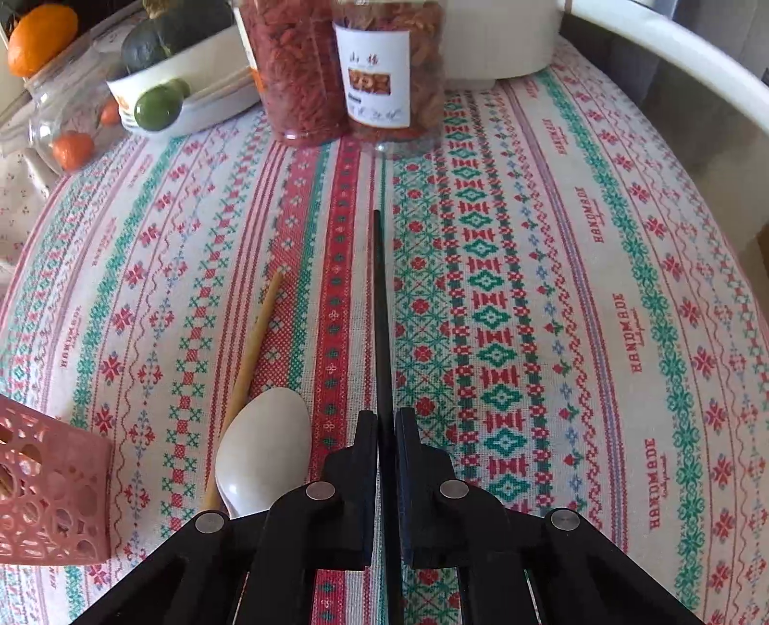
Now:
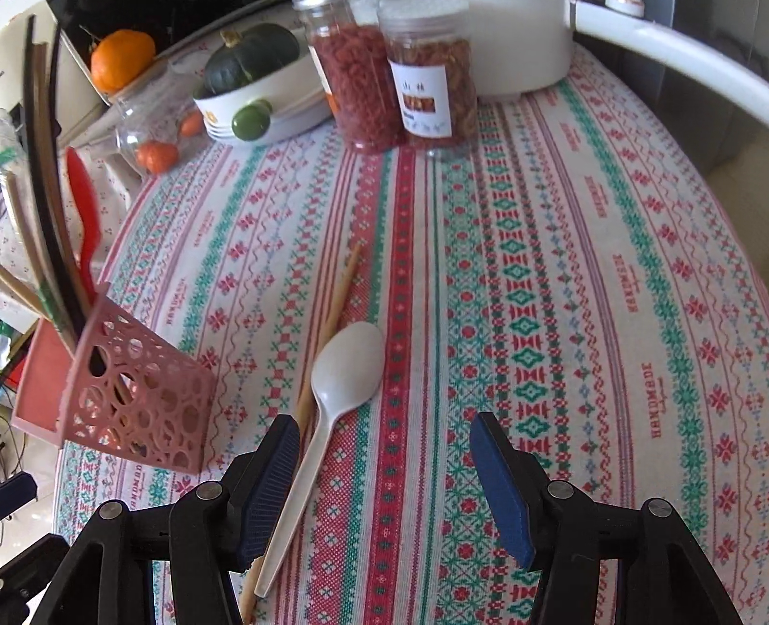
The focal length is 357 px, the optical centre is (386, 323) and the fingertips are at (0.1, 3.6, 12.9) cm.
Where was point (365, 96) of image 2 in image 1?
[300, 72]
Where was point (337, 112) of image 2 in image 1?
[264, 93]
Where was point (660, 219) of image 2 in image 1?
[664, 246]
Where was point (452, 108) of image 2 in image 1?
[414, 90]
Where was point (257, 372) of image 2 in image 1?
[156, 444]
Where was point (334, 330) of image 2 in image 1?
[245, 397]
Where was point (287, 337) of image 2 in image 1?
[187, 401]
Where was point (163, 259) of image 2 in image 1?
[62, 280]
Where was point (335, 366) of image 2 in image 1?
[243, 461]
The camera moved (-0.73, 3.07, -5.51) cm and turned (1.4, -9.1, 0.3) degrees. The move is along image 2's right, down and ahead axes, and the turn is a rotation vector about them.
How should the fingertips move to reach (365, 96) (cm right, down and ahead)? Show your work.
Match in image 1: (300, 72)
Lens distortion: too large to triangulate
Depth by eye ≈ 21.7 cm
Right of the camera ≈ -1.5 cm
Down from the camera ≈ -16.2 cm
Offset = (right, down, depth) - fingertips = (-1.5, -16.2, 21.7) - (0.1, 3.6, 12.9) = (-1.6, -19.8, 8.8) cm
Between the fingers? no
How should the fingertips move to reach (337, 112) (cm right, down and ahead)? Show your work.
Match in image 1: (264, 93)
Lens distortion: too large to triangulate
Depth by eye ≈ 23.6 cm
Right of the camera ≈ -3.8 cm
Down from the camera ≈ -16.1 cm
Offset = (right, down, depth) - fingertips = (-3.8, -16.1, 23.6) - (0.1, 3.6, 12.9) = (-3.9, -19.7, 10.7) cm
Between the fingers? no
